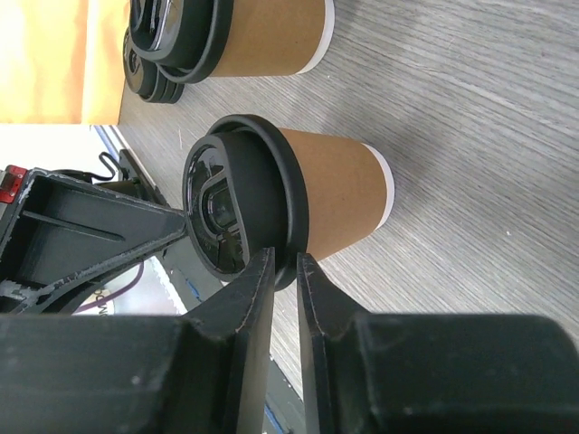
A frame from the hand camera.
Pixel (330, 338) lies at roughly 0.044 m from the camera.
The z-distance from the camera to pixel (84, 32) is 0.458 m.
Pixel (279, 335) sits 0.330 m from the camera.
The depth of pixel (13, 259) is 0.179 m.
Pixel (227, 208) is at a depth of 0.168 m.
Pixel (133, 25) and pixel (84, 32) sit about 0.340 m from each other.
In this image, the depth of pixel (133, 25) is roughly 0.200 m.
